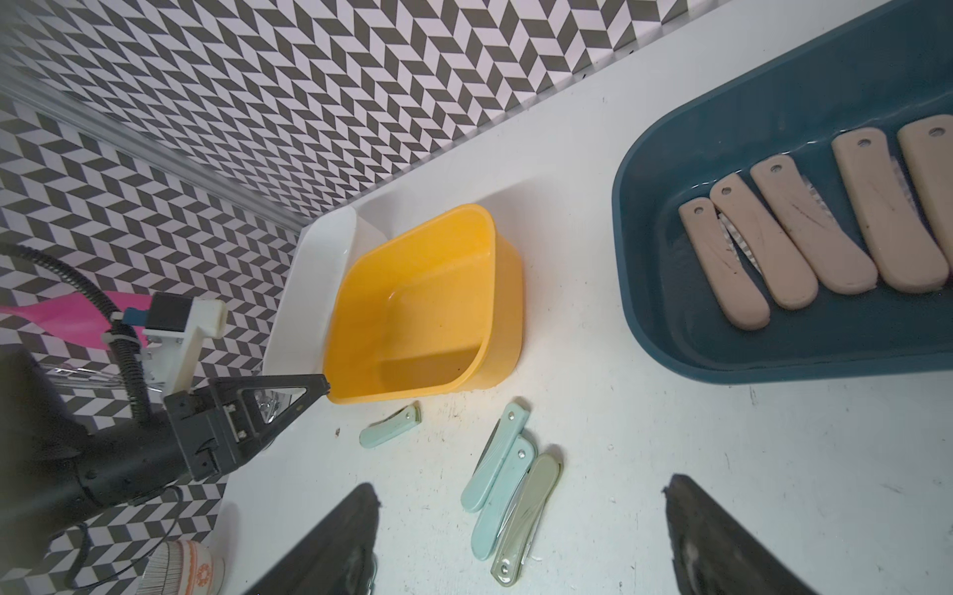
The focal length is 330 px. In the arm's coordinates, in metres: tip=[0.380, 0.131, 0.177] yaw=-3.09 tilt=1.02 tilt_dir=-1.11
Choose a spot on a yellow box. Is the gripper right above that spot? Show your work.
Yellow box: at (425, 333)
Where the gripper would land: (634, 483)
Error right in the picture ~ -0.214 m
Error up in the picture ~ 0.144 m
Picture right, in the arm's axes = (cos(yaw), sin(yaw)) = (cos(-3.09), sin(-3.09)) = (-0.999, -0.052)
Picture up, in the arm's axes = (-sin(yaw), cos(yaw)) = (0.052, -0.999)
Move = error right * picture right + error up * picture up = -0.214 * (-0.999, -0.052) + 0.144 * (0.052, -0.999) = (0.221, -0.133) m
Target = tip + move = (0.380, 0.131) + (0.221, -0.133) = (0.601, -0.002) m
Distance to move = sqrt(0.221**2 + (-0.133)**2) = 0.258 m
Lined up (within 0.02 m)? 0.258 >= 0.02, so no
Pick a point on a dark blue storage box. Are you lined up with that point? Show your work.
Dark blue storage box: at (871, 75)
Where the gripper would land: (634, 483)
Error right in the picture ~ 0.171 m
Error up in the picture ~ 0.199 m
Picture right, in the arm's axes = (cos(yaw), sin(yaw)) = (cos(-3.09), sin(-3.09)) = (-0.999, -0.052)
Picture up, in the arm's axes = (-sin(yaw), cos(yaw)) = (0.052, -0.999)
Move = error right * picture right + error up * picture up = 0.171 * (-0.999, -0.052) + 0.199 * (0.052, -0.999) = (-0.160, -0.208) m
Target = tip + move = (0.380, 0.131) + (-0.160, -0.208) = (0.220, -0.077) m
Distance to move = sqrt((-0.160)**2 + (-0.208)**2) = 0.262 m
Lined up (within 0.02 m)? 0.262 >= 0.02, so no
